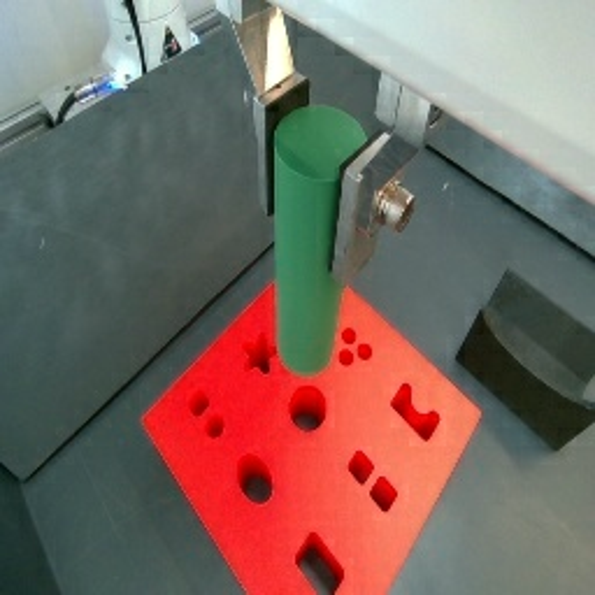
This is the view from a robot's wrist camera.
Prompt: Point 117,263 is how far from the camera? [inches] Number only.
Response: 15.3

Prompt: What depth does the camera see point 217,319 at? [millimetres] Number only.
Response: 453

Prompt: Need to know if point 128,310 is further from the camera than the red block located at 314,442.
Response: Yes.

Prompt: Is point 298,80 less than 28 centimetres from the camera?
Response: Yes.

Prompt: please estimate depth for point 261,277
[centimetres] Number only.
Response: 48.1

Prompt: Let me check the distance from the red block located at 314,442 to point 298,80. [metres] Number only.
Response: 0.253

